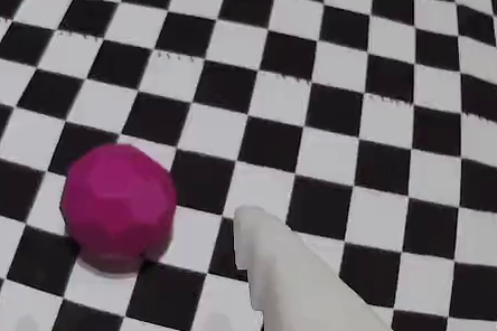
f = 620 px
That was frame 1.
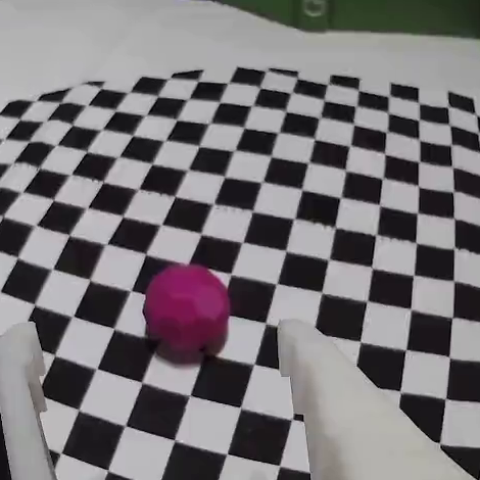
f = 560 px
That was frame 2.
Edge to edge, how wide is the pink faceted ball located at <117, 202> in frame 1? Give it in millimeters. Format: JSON {"estimate_mm": 32}
